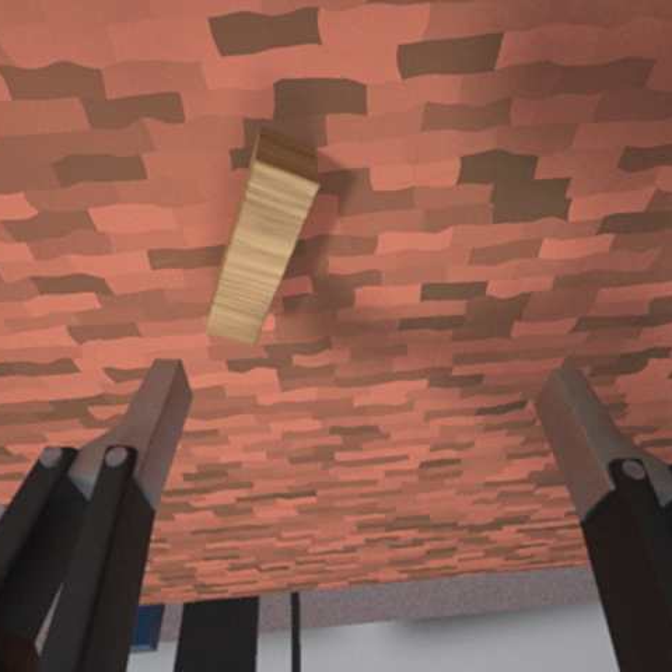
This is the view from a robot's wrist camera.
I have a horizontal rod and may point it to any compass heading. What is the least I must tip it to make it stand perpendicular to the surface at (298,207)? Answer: 90°
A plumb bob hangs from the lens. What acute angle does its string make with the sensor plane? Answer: 47°
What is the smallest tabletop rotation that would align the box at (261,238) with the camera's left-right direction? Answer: 67°
